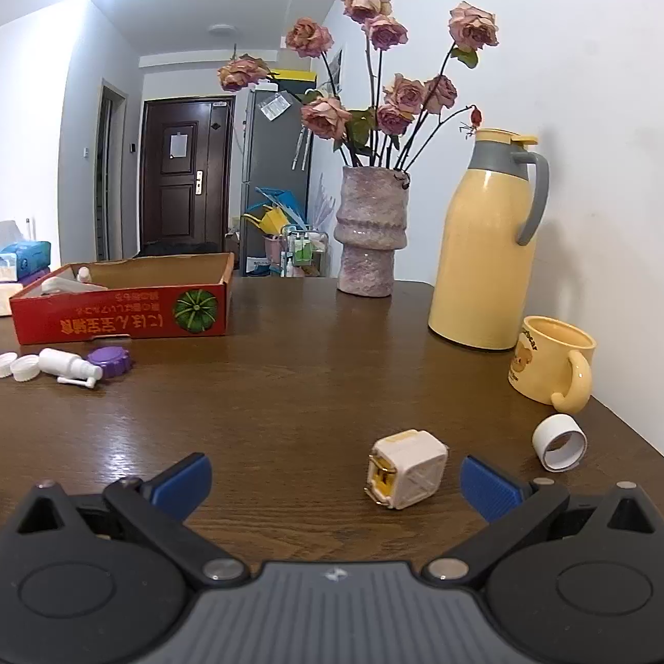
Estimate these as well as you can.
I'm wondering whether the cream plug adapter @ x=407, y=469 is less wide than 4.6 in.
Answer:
yes
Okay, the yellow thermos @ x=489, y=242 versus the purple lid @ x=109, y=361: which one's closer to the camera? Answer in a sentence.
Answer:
Of the yellow thermos @ x=489, y=242 and the purple lid @ x=109, y=361, the camera is closer to the purple lid.
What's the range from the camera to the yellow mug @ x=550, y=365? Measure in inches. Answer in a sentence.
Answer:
The camera depth at the yellow mug @ x=550, y=365 is 14.7 in.
